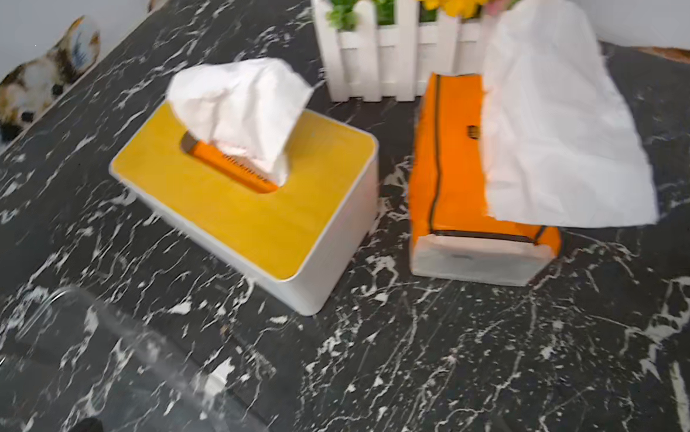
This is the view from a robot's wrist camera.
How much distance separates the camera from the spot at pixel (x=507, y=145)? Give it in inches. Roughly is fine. Estimated at 11 in.
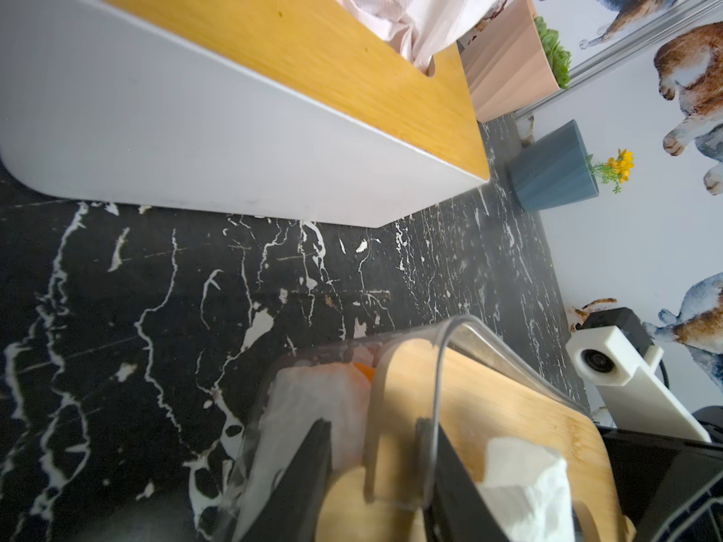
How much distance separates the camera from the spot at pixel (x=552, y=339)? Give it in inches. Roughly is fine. Estimated at 21 in.
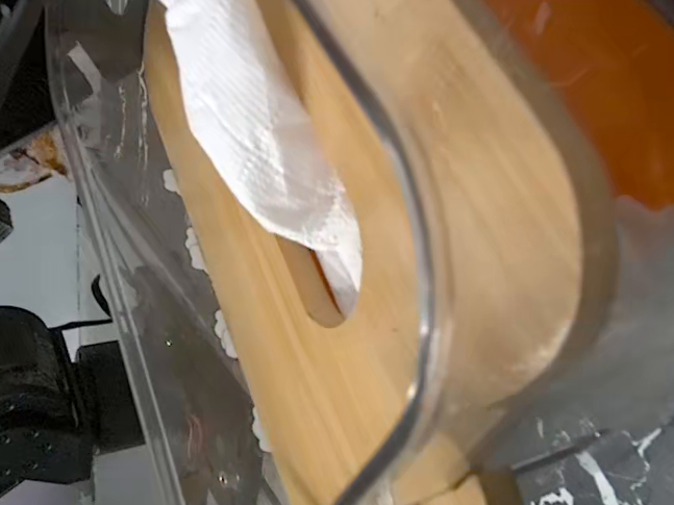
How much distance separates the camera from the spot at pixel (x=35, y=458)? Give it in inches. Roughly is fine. Estimated at 15 in.
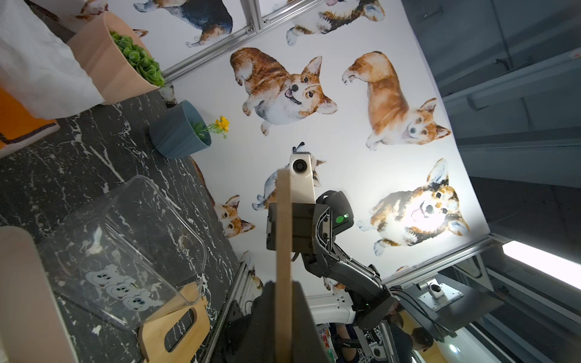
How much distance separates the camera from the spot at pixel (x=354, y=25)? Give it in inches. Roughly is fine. Estimated at 28 in.
